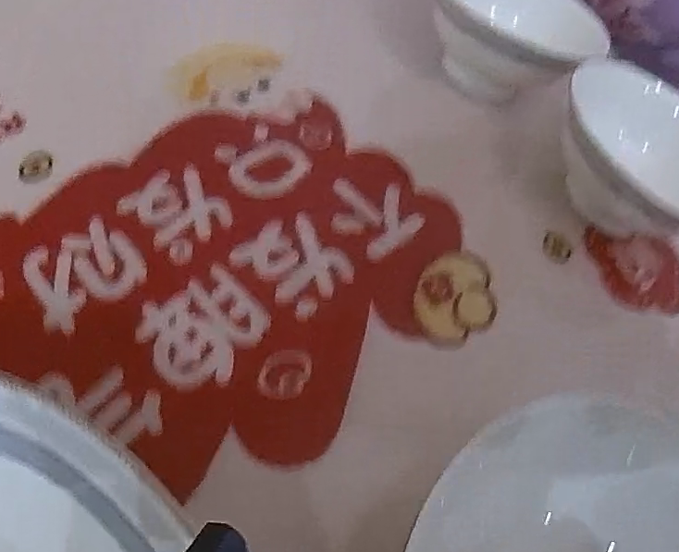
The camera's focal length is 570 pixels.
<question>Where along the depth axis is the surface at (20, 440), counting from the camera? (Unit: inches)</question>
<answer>Looks like 6.5 in.</answer>
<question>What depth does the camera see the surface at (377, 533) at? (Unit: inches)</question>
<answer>The camera is 8.2 in from the surface at (377, 533).</answer>
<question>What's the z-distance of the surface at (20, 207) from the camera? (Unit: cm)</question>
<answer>Depth: 25.7 cm.</answer>
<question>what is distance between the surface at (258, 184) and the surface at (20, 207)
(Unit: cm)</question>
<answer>The distance is about 11.9 cm.</answer>
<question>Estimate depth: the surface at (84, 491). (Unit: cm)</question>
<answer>Somewhere near 16.7 cm.</answer>
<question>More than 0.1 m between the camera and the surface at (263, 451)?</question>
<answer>yes</answer>
